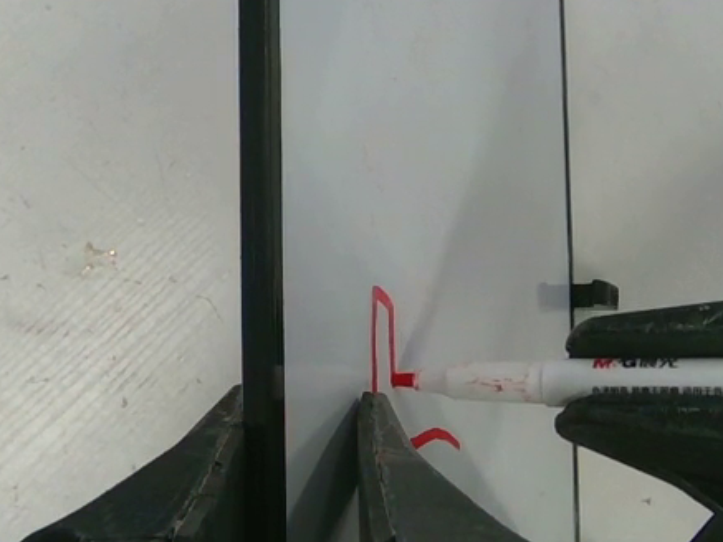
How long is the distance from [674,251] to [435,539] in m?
0.392

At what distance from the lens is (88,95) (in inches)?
14.11

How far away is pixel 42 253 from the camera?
0.348 meters

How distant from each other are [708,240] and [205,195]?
0.291 metres

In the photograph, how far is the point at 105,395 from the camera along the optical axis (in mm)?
349

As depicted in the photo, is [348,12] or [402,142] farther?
[402,142]

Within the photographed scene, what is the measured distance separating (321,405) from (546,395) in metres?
0.046

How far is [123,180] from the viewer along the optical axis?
0.359 m

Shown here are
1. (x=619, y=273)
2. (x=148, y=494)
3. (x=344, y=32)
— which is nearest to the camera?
(x=148, y=494)

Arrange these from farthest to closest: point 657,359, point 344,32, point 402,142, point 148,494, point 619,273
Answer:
point 619,273 → point 402,142 → point 344,32 → point 657,359 → point 148,494

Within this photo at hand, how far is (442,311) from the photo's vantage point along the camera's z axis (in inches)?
7.97

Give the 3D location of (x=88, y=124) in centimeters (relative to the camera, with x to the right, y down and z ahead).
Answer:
(-13.6, -7.3, 35.7)

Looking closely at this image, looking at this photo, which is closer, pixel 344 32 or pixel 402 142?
pixel 344 32

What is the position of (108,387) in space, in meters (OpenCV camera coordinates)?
(-0.127, 0.058, 0.350)

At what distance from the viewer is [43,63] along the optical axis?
35.5cm

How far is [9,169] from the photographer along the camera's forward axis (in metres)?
0.347

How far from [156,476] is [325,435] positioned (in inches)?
1.81

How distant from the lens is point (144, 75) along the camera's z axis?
0.365 metres

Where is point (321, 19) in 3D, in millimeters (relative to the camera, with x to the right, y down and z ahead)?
(-8, -51, 149)

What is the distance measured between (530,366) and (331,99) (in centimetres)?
6.9

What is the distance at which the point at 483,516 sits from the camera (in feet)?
0.271

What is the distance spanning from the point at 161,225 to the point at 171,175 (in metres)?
0.026

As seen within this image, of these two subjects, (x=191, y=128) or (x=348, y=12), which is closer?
(x=348, y=12)
